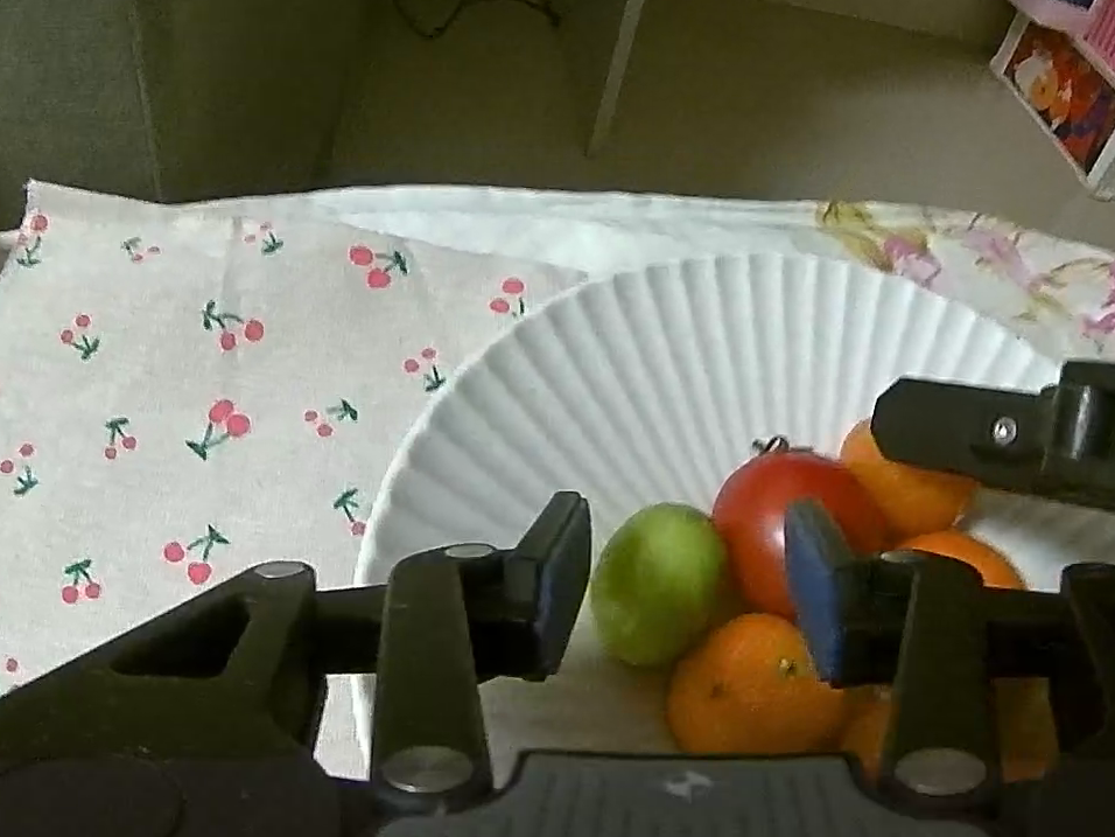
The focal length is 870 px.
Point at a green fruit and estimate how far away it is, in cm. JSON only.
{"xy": [657, 599], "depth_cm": 16.5}
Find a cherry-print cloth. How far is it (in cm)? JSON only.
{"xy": [165, 382], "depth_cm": 19.8}
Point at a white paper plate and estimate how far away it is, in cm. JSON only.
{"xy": [525, 382], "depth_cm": 19.0}
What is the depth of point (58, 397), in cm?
18.3
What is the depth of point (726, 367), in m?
0.221
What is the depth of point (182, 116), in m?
0.220
